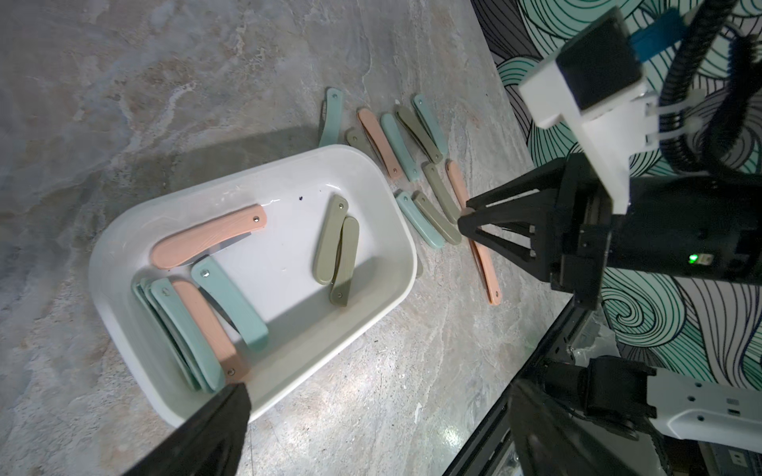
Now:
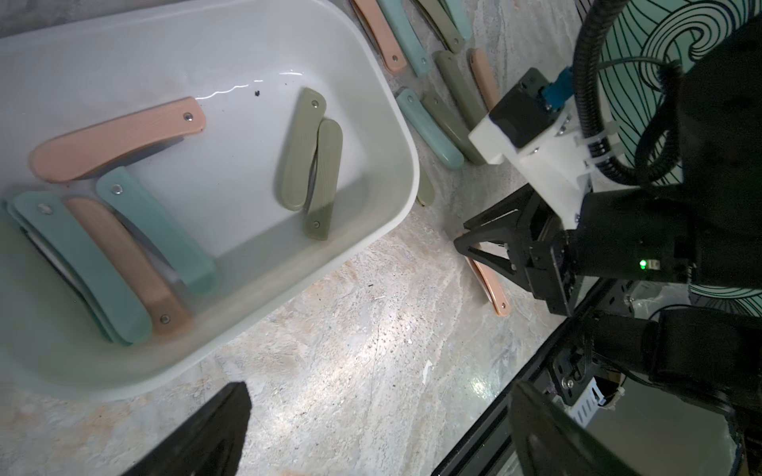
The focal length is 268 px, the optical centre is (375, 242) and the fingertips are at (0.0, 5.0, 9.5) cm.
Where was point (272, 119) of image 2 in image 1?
[310, 217]
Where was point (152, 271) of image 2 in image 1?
[224, 334]
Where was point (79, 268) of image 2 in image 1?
[184, 334]
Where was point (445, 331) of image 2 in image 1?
[431, 377]
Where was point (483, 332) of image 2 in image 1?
[460, 378]
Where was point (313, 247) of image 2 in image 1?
[336, 312]
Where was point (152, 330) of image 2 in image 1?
[224, 380]
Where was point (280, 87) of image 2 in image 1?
[316, 193]
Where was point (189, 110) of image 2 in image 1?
[257, 214]
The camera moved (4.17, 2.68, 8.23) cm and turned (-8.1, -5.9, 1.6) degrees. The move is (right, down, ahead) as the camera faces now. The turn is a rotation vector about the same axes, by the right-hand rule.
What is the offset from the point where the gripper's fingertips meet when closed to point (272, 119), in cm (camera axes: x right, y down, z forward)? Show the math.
Same point in image 1: (310, 217)
Lens distortion: small
Corrected for the turn = (310, 217) rotated by (8.1, 5.9, -1.6) degrees = (336, 180)
Disparity in x = 336 - 272 = 64 px
Pixels from centre = 336 - 375 = -39 px
Depth = (focal length · move right - pixels from centre · move ahead) / disparity = (268 · 4.17 - (-39) · 8.23) / 64 = (1117.56 - (-320.97)) / 64 = 1438.53 / 64 = 22.5 cm
Right of the camera ≈ -8.7 cm
Down from the camera ≈ -9.7 cm
From the fingertips = (right, down, depth) - fingertips = (-8.7, -9.7, 22.5) - (0.0, 5.0, 9.5) = (-8.7, -14.7, 13.0) cm
Between the fingers? no
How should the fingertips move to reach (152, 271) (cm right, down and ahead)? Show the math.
Same point in image 1: (224, 334)
Lens distortion: small
Corrected for the turn = (224, 334) rotated by (8.1, 5.9, -1.6) degrees = (265, 293)
Disparity in x = 265 - 152 = 113 px
Pixels from centre = 265 - 375 = -110 px
Depth = (focal length · move right - pixels from centre · move ahead) / disparity = (268 · 4.17 - (-110) · 8.23) / 113 = (1117.56 - (-905.3)) / 113 = 2022.86 / 113 = 17.9 cm
Right of the camera ≈ -15.0 cm
Down from the camera ≈ 1.8 cm
From the fingertips = (right, down, depth) - fingertips = (-15.0, 1.8, 17.9) - (0.0, 5.0, 9.5) = (-15.0, -3.2, 8.4) cm
Between the fingers? no
